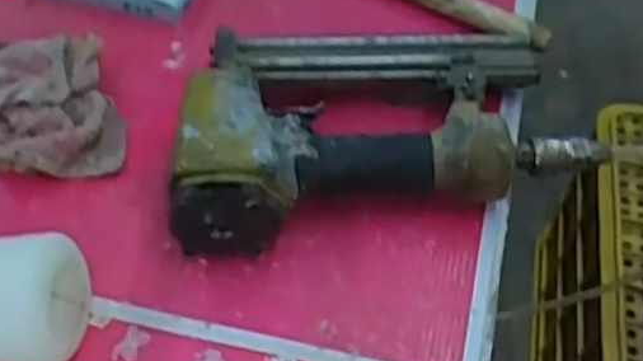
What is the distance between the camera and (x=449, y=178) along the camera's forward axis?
0.469 metres

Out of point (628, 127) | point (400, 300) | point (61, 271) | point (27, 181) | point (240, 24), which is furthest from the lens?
point (628, 127)

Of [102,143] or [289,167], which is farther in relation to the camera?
[102,143]

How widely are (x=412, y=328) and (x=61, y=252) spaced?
0.185 metres

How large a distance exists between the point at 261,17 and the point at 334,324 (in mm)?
298

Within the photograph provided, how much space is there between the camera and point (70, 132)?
50.3 cm

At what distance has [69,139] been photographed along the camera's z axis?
1.639ft

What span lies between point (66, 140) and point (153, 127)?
62mm

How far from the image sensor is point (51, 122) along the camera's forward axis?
1.657ft

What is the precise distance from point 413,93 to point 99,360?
9.86 inches

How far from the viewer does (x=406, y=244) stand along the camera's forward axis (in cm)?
47.6

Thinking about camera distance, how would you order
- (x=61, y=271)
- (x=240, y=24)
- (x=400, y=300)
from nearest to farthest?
(x=61, y=271), (x=400, y=300), (x=240, y=24)

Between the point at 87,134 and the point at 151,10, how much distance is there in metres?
0.127

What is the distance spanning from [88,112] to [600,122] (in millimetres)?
820

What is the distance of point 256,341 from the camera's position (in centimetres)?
43.5

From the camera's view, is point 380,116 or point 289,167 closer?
point 289,167

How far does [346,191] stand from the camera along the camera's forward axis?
0.469 meters

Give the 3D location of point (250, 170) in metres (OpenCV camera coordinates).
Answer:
(-0.037, -0.005, 0.436)

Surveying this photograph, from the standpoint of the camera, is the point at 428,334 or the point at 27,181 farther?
the point at 27,181

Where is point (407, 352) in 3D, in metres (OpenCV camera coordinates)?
(0.045, 0.090, 0.432)

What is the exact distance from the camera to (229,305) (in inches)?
17.66

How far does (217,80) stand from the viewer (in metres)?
0.487

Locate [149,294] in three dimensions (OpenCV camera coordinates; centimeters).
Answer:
(-9.8, 6.5, 46.9)
